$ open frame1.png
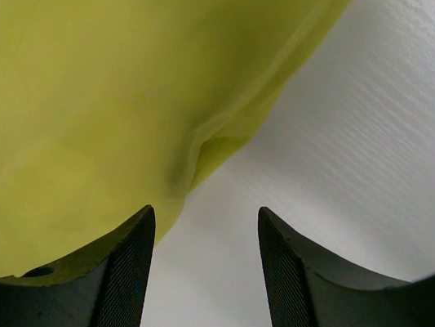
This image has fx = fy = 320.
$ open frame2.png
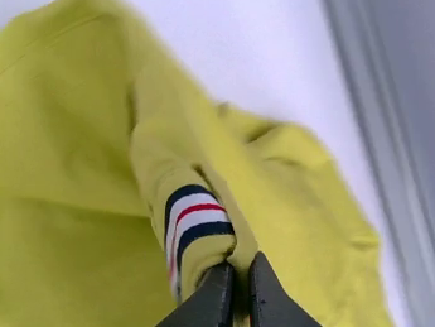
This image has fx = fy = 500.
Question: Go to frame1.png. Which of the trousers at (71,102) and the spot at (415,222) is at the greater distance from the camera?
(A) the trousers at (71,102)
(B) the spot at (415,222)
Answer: (A)

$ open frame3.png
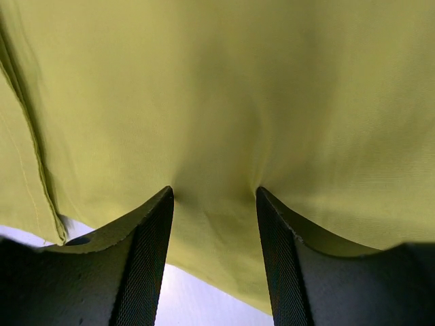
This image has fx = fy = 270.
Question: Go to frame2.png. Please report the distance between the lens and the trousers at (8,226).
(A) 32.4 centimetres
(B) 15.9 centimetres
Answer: (A)

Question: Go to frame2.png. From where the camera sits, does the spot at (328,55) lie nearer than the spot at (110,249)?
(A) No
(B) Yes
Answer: (A)

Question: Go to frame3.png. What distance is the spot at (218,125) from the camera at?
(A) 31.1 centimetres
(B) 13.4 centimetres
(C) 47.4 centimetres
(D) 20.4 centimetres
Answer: (B)

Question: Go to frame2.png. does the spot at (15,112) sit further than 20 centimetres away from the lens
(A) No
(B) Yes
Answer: (B)

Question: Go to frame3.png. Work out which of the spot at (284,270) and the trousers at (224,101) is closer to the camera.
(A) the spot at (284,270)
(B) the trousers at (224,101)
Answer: (A)

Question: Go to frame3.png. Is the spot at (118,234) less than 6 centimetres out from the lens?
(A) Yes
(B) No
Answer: (B)

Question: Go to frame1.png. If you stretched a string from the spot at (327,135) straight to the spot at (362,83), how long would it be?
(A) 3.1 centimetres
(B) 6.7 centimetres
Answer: (A)

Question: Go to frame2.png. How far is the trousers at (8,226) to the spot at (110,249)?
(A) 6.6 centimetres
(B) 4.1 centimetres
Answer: (A)

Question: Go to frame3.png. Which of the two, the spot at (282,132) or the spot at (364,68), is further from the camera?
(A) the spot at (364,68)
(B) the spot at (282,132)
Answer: (B)

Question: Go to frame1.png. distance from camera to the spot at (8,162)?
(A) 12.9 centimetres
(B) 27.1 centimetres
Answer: (B)

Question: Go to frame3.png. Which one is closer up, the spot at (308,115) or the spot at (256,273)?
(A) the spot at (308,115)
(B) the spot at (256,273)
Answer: (A)

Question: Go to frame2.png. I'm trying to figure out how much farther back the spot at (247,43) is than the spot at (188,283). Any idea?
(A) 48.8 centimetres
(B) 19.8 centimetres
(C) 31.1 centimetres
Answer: (C)

